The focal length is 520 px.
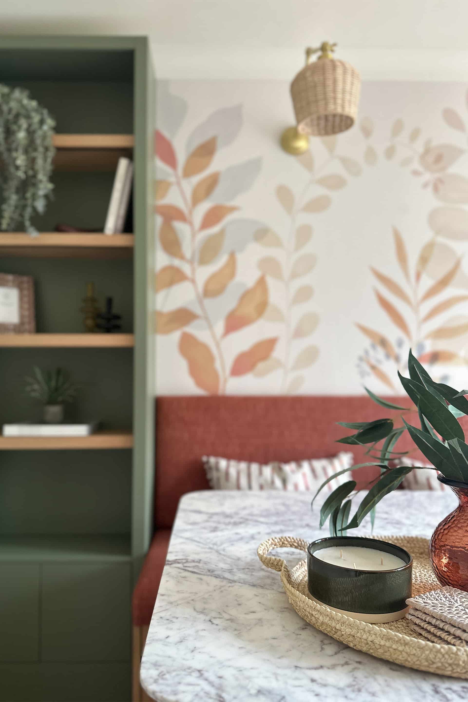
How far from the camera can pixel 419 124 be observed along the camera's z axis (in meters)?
2.33

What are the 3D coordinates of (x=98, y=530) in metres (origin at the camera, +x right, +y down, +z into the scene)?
(-0.57, 0.76, 2.21)

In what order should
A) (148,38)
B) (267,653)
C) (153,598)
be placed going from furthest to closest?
1. (148,38)
2. (153,598)
3. (267,653)

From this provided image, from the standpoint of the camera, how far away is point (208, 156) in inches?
90.4

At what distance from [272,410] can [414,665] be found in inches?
59.7

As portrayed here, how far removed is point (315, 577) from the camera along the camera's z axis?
0.80 m

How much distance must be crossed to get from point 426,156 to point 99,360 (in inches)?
67.1

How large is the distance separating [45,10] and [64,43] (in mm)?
207

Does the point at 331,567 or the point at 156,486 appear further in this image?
the point at 156,486

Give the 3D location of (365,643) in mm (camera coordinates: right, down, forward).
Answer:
(174, 385, 688)

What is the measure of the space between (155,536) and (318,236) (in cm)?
143

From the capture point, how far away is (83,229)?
2.12 m

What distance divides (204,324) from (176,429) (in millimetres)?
466

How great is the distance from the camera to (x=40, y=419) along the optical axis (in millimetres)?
2232

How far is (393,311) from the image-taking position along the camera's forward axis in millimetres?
2309

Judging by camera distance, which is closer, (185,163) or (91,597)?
(91,597)

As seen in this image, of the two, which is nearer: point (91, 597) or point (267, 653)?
point (267, 653)

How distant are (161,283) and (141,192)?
0.45 metres

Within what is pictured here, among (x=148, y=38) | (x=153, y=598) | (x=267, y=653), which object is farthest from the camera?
(x=148, y=38)

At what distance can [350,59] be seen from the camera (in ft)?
7.56

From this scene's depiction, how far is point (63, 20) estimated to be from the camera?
2.07m

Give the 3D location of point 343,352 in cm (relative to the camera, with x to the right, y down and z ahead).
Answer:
(48, 1, 230)

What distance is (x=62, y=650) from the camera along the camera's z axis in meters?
1.83
